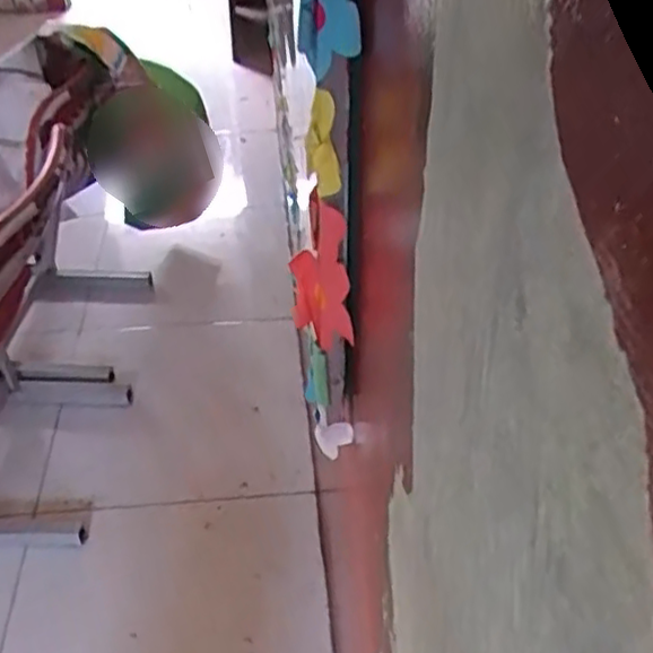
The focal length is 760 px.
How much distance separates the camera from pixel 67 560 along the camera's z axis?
1.537 metres

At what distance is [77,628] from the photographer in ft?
4.655

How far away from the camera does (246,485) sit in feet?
5.603

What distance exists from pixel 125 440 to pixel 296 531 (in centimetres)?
53.7

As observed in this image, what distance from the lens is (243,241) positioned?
2.888 m

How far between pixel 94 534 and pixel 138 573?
0.135m

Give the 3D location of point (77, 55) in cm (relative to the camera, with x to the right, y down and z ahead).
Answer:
(-57.1, -62.0, 171.7)

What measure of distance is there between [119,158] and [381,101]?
1.518 metres

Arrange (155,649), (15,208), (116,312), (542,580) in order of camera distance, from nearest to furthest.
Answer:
1. (542,580)
2. (15,208)
3. (155,649)
4. (116,312)

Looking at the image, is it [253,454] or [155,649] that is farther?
[253,454]

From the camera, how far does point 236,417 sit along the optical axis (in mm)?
1892

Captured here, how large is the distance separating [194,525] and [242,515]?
0.106 meters

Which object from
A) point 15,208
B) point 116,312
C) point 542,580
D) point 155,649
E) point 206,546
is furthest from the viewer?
point 116,312

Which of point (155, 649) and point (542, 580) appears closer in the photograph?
point (542, 580)

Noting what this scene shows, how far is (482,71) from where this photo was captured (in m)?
0.311

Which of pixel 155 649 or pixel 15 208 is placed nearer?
pixel 15 208

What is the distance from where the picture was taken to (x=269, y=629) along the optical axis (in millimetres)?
1403

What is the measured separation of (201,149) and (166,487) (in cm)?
87.5

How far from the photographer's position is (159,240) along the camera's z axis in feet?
8.509

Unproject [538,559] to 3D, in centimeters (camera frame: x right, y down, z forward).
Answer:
(6.2, 6.9, 22.5)

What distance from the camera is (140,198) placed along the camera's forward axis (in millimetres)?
1999

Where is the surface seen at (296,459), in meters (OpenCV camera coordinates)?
(-0.070, 0.308, 1.770)

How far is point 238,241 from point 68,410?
3.928 feet
